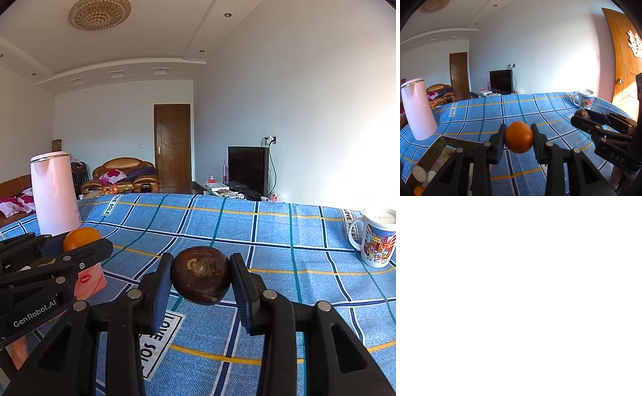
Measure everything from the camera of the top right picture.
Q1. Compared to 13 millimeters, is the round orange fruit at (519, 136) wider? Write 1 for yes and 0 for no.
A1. 1

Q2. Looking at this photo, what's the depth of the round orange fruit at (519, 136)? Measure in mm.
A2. The round orange fruit at (519, 136) sits about 89 millimeters away.

